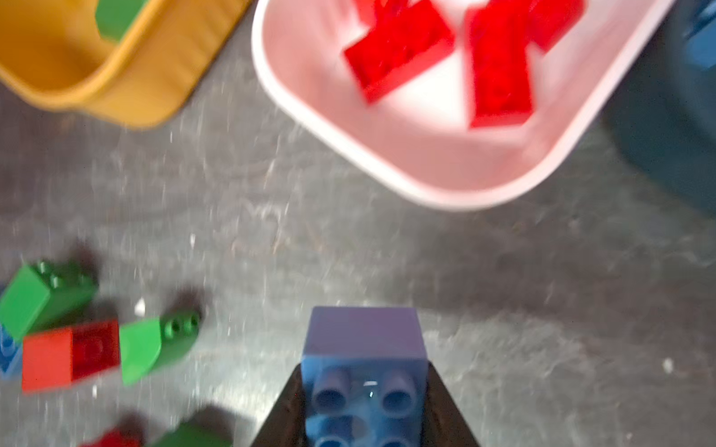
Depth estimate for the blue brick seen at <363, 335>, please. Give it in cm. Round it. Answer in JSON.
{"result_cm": 8}

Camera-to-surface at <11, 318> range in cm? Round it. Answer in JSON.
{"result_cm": 20}

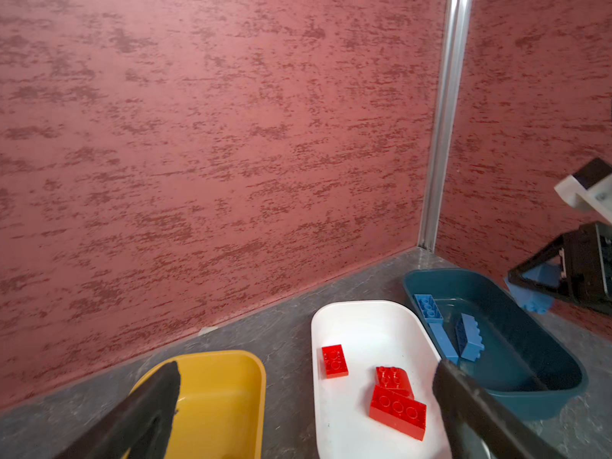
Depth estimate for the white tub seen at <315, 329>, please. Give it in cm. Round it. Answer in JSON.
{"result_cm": 39}

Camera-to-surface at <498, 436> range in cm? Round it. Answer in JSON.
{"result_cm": 6}

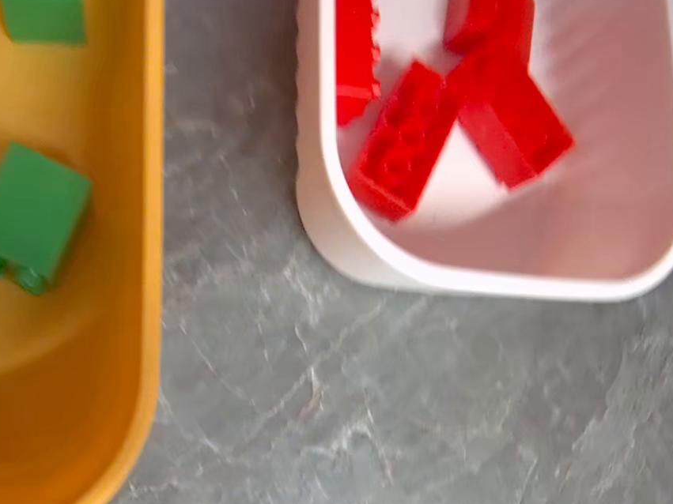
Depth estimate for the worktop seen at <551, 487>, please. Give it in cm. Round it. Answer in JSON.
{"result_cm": 28}

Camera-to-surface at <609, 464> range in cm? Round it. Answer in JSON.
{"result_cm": 29}

